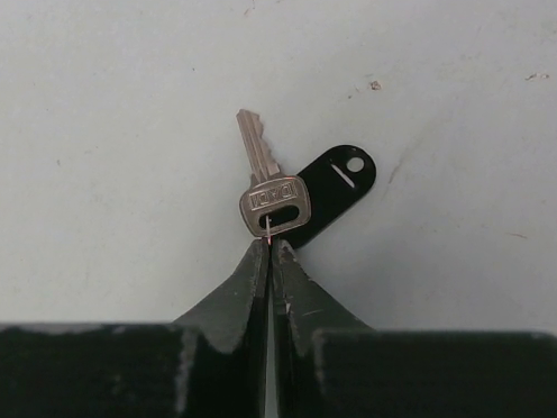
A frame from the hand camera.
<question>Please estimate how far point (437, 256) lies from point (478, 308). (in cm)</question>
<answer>roughly 2.0 centimeters</answer>
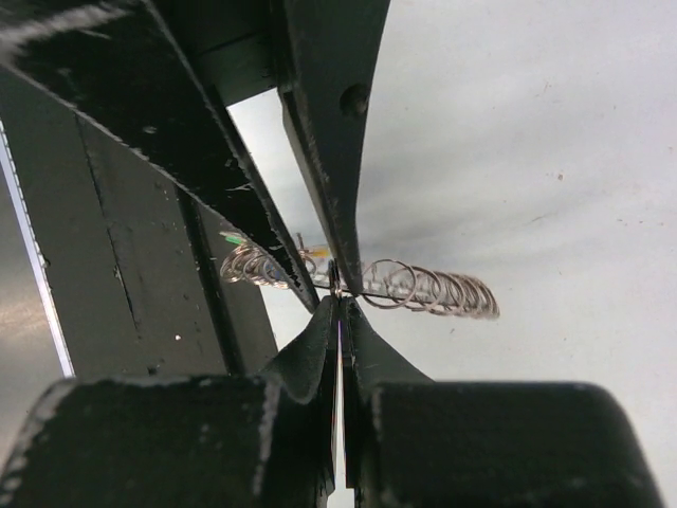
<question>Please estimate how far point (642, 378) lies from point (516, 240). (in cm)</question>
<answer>roughly 14.7 centimeters</answer>
